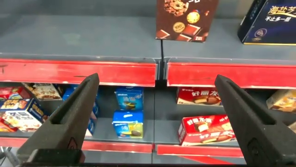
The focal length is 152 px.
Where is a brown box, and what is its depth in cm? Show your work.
Position in the image: (185, 18)
Opposite edges: (155, 19), (211, 21)
Apparent size = √((211 - 155)² + (21 - 19)²) = 56 px
Actual size ≈ 9.1 cm
Depth = focal length × actual size / apparent size = 152 × 9.1 / 56 = 24.7 cm
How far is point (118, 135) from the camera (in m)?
0.556
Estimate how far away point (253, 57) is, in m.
0.247
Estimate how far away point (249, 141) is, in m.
0.082
